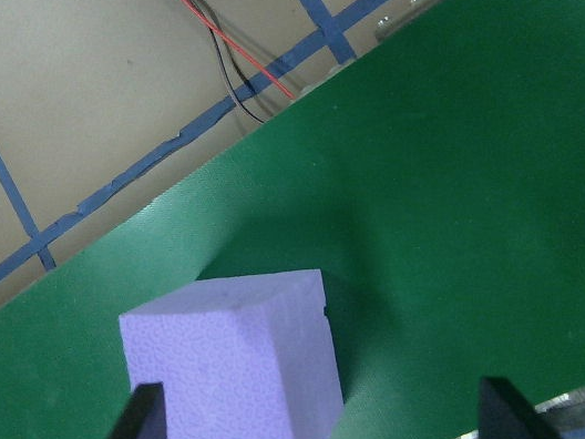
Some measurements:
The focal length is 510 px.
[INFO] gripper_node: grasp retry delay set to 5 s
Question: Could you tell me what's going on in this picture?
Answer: A pale purple block sits on a dark green surface, with dark gripper tips at the lower edges and a tan floor marked with blue tape beyond, where a red wire and a dark wire run.

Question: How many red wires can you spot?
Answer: Just one.

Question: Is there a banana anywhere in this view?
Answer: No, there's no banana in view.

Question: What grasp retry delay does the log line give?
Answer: 5 s

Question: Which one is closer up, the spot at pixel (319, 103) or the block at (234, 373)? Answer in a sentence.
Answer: When the spot at pixel (319, 103) and the block at (234, 373) are compared by distance to the camera, the closer is the block at (234, 373).

